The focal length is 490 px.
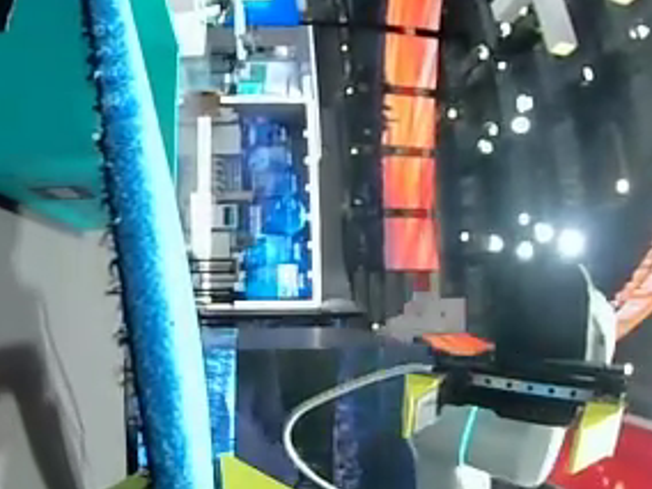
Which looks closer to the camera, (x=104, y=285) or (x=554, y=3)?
(x=104, y=285)

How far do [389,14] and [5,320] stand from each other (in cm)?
720.8

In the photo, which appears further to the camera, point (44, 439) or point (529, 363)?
point (44, 439)

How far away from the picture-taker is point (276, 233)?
6.504 meters

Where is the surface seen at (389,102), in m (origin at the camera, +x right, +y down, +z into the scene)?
(0.944, -2.002, 6.673)

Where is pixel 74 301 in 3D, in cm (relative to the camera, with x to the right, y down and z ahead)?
(-34.5, 7.7, 60.5)

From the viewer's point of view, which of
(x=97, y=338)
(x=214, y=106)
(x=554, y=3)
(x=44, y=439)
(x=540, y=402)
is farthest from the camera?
(x=214, y=106)

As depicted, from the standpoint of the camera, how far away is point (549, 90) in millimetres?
5284

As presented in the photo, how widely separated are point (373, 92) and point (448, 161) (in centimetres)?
142.4

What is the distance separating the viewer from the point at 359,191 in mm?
6664

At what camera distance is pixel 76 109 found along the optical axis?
31.5cm

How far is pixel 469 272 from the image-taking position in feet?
22.262

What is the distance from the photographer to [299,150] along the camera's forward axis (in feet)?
21.534

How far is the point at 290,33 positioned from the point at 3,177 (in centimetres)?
690.8

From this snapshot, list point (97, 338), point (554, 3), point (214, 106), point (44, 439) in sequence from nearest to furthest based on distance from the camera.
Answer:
point (44, 439), point (97, 338), point (554, 3), point (214, 106)

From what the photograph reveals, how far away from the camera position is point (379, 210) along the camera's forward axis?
6.700m

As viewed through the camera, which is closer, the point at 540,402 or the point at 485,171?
the point at 540,402

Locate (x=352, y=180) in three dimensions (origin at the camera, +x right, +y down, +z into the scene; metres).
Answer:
(0.375, -0.879, 6.654)

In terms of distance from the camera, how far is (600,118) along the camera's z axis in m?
4.595

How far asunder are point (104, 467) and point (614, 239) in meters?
5.108

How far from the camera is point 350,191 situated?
665.1 centimetres

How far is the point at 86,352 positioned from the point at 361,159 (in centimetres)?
622.2

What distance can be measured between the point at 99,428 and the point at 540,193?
5.813 m
